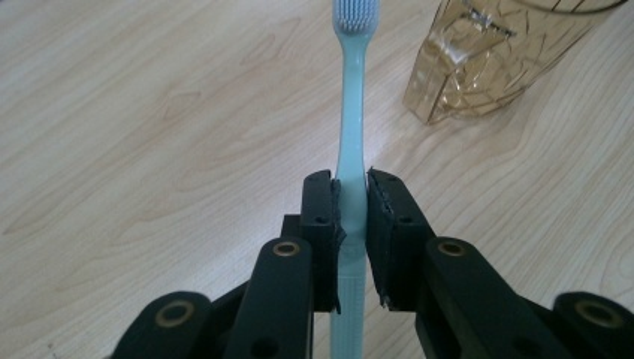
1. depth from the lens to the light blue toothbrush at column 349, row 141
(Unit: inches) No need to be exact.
The distance between the lens and the light blue toothbrush at column 349, row 141 is 4in.
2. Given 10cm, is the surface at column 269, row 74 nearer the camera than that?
nope
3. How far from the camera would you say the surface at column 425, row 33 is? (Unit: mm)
The surface at column 425, row 33 is at a depth of 252mm.
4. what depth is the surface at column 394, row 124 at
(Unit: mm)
The depth of the surface at column 394, row 124 is 229mm.
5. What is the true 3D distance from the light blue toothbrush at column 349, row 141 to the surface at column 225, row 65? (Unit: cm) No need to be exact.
The estimated distance from the surface at column 225, row 65 to the light blue toothbrush at column 349, row 141 is 18cm.
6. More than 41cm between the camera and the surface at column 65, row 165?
nope
